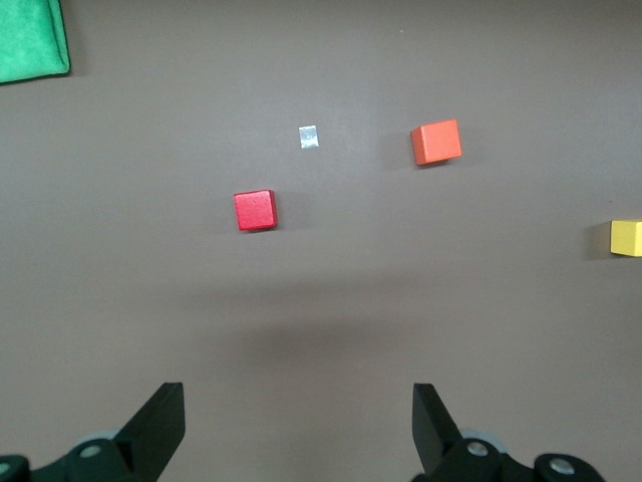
Operator: How far away from the fingertips is the orange cube? Use centimetres. A rough figure will do.
Robot: 43
Operator: Need to align with the red block at x=255, y=206: what's my horizontal and vertical correction? Use centimetres. A rough figure will do. Use signs: + is right and down.
Robot: [-8, -8]
Operator: Advance the TCP 70 cm along its approach direction: would it remain short of the red block at x=255, y=206? (yes/no)
Robot: no
